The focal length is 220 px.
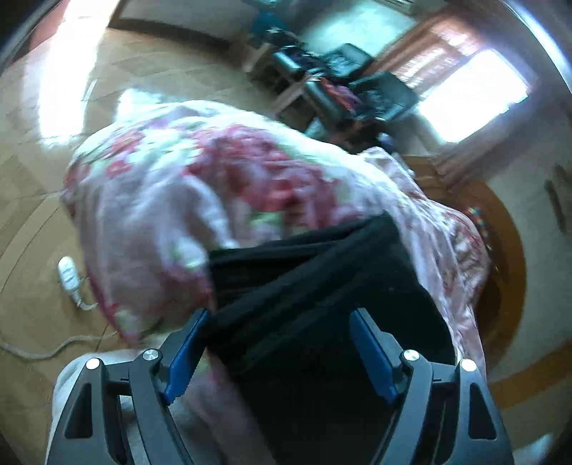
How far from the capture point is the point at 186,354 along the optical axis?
76 mm

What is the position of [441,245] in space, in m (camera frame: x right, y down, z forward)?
(0.497, -0.013, 0.550)

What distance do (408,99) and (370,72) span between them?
498 mm

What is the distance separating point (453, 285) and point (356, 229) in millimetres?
664

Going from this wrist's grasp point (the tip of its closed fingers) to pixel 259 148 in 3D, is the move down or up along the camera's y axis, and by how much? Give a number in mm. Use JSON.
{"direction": "up", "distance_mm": 115}

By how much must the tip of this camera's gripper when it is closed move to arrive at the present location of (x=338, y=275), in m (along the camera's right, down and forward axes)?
(0.039, -0.017, 0.016)

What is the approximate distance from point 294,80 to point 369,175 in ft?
6.004

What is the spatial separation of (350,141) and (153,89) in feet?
4.659

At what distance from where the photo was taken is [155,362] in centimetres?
6.2

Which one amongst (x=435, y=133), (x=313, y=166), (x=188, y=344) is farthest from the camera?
(x=435, y=133)

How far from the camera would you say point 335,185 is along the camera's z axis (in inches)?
7.35

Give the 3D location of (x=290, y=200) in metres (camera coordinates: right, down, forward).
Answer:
(0.007, -0.037, 0.160)

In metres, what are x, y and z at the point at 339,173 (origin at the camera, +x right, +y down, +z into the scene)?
(0.056, -0.072, 0.196)

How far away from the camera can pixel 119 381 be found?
0.051m

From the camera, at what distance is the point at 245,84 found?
1.654 m

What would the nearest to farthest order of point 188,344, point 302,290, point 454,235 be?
point 188,344, point 302,290, point 454,235

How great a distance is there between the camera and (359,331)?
0.097 m

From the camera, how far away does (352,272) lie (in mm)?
154

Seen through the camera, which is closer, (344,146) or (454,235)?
(454,235)

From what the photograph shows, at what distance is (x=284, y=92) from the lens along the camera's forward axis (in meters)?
1.577

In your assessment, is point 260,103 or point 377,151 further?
point 260,103

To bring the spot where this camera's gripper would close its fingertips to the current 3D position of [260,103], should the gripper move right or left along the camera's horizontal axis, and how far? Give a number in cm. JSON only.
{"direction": "left", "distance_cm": 17.9}

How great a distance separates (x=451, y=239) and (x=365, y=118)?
3.277ft

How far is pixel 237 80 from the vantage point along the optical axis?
1604mm

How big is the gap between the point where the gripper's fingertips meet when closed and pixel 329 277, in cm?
3.8

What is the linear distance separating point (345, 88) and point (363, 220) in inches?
68.84

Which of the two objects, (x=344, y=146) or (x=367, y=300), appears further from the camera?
(x=344, y=146)
